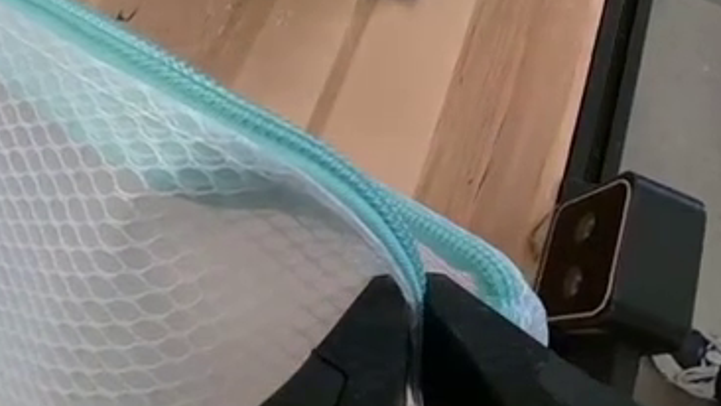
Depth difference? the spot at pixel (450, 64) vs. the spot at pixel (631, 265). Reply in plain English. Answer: 2.8 inches.
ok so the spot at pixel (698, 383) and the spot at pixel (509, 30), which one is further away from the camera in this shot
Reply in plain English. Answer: the spot at pixel (698, 383)
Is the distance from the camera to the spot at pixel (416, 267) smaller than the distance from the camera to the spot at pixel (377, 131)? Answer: yes
